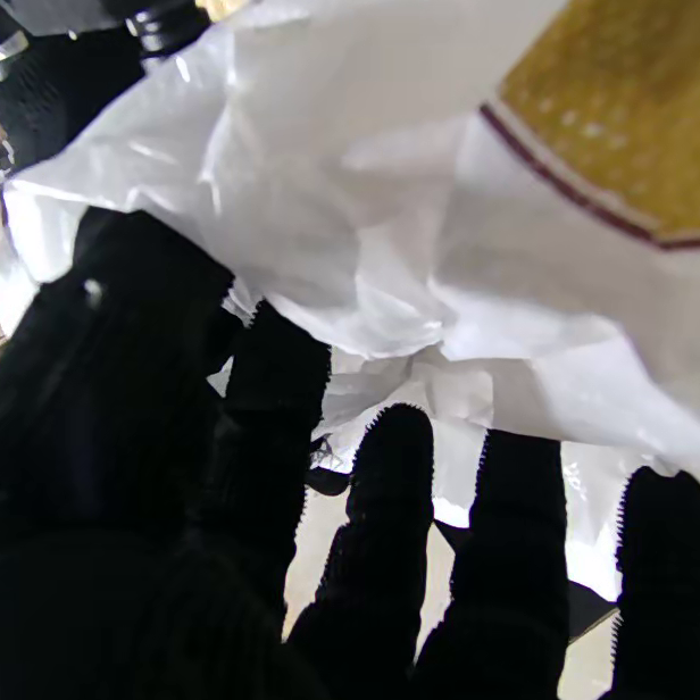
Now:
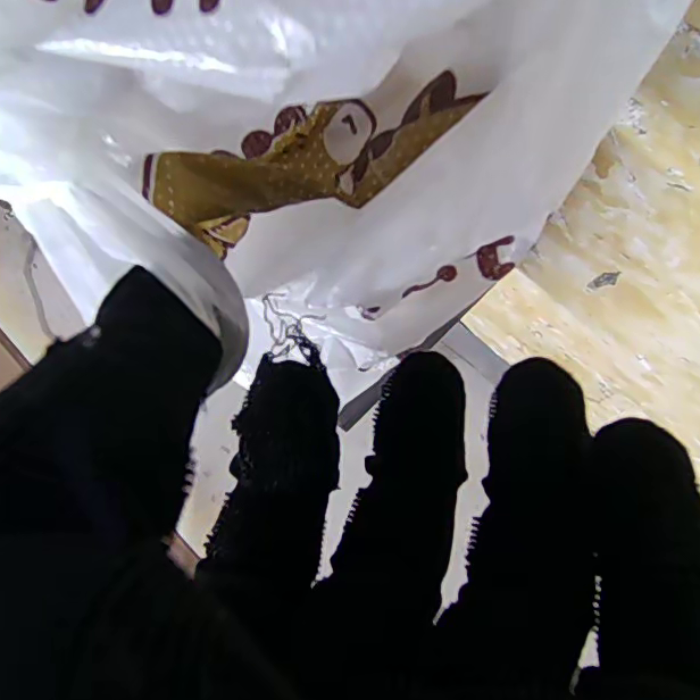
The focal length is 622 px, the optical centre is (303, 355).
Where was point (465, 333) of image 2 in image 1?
hidden
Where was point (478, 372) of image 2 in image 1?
hidden
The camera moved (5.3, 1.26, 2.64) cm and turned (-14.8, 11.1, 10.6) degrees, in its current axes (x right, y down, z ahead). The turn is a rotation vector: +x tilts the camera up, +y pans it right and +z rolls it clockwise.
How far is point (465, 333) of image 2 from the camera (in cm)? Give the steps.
Same point in image 1: hidden, so can't triangulate
Depth by eye ~ 59.7 cm
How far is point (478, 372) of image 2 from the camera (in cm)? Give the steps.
Same point in image 1: hidden, so can't triangulate
Depth by eye ~ 59.1 cm
